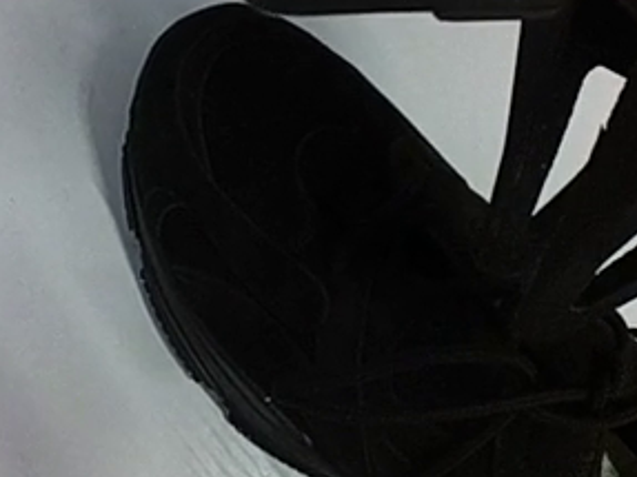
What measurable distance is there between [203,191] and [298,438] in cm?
8.1

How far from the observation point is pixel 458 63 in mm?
321

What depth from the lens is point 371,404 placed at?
206 mm

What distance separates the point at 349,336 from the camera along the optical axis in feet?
0.68

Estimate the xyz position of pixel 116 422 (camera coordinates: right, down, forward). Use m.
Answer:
(-0.068, 0.064, 0.248)

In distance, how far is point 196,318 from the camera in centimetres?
23.0

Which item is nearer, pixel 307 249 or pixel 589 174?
pixel 589 174

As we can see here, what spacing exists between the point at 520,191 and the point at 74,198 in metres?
0.17

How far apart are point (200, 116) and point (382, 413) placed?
0.331ft

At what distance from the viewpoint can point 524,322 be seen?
16.9 cm

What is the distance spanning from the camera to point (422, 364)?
202 mm

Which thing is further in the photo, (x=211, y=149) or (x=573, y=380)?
(x=211, y=149)

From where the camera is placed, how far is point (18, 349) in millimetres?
244

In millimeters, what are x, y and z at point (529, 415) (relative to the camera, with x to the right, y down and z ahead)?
(55, 47, 190)

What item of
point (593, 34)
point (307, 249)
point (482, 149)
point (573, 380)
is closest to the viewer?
point (593, 34)

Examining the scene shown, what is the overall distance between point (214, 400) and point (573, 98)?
16.6cm

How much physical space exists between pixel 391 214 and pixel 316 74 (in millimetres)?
52

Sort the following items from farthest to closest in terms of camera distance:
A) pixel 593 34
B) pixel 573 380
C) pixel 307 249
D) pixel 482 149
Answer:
pixel 482 149, pixel 307 249, pixel 573 380, pixel 593 34

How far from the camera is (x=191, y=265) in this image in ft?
0.73

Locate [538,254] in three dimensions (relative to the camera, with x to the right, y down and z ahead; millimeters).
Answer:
(47, 4, 158)

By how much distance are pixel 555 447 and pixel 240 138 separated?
12.3cm

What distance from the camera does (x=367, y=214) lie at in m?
0.21

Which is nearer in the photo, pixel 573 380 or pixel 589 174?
pixel 589 174
